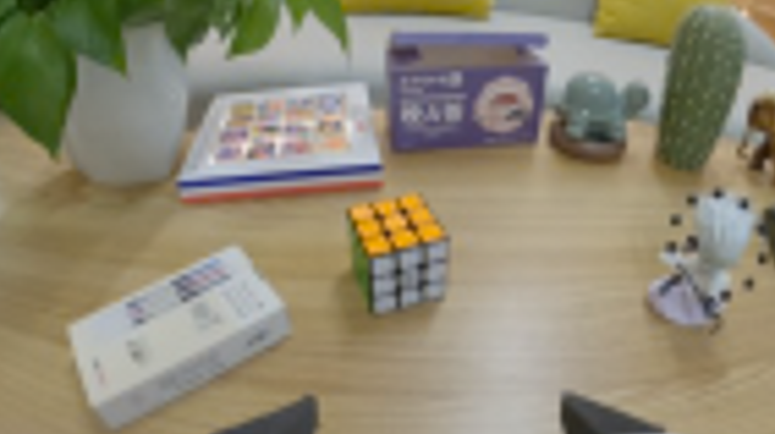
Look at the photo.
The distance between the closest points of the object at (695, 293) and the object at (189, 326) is 24.7 cm.
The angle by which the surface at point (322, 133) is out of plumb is 88 degrees.
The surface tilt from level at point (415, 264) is 88 degrees.
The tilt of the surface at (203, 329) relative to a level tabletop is 0 degrees.
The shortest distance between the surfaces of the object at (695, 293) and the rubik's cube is 14.5 cm.
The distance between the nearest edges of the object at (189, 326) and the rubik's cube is 4.9 cm.
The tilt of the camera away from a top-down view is 52 degrees.
